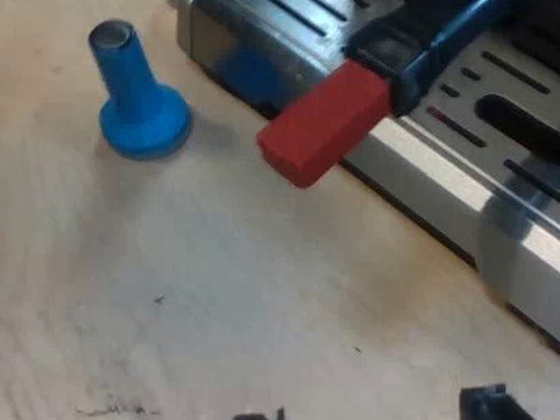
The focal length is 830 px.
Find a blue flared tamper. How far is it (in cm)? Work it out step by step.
Location: (136, 98)
Edges: (88, 39), (169, 154)
Apparent size = sqrt((169 - 88)^2 + (154 - 39)^2) = 141 px
True size ≈ 7.4 cm
Distance = focal length * true size / apparent size = 830 * 7.4 / 141 = 43.6 cm
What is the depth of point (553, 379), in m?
0.387
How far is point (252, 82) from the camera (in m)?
0.456
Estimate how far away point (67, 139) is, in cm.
48.1
